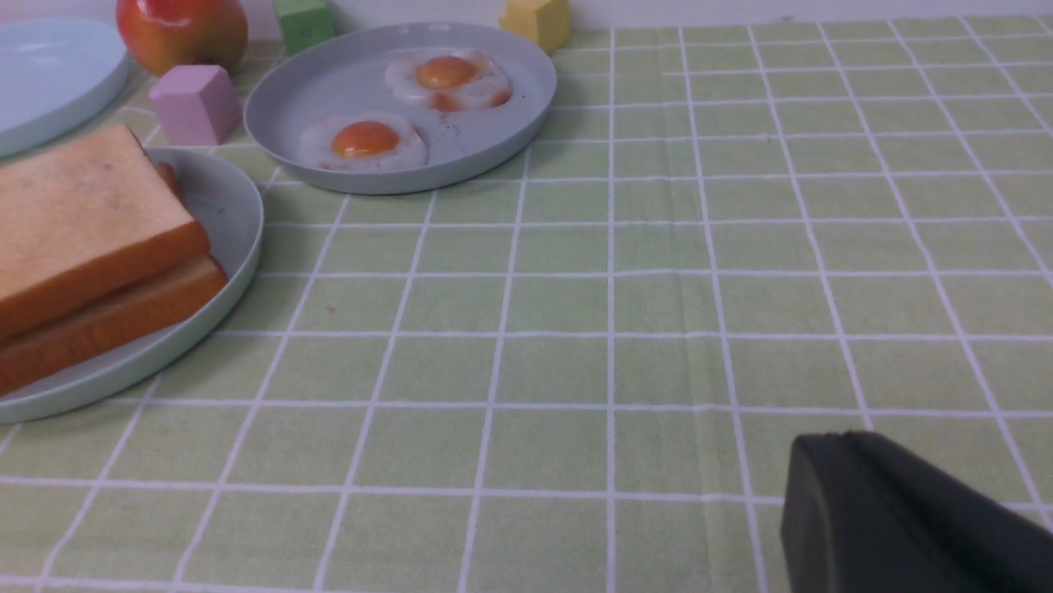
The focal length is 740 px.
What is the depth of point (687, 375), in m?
0.303
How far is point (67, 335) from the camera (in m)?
0.317
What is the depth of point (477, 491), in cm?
27.0
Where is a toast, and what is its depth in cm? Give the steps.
Location: (151, 305)
Opposite edges: (98, 300), (118, 347)
Size in the image = √((118 - 98)² + (347 - 300)²) = 51 px
Actual size ≈ 2.2 cm
Distance from the camera = focal length · actual size / size in the image = 740 · 2.2 / 51 = 31.9 cm
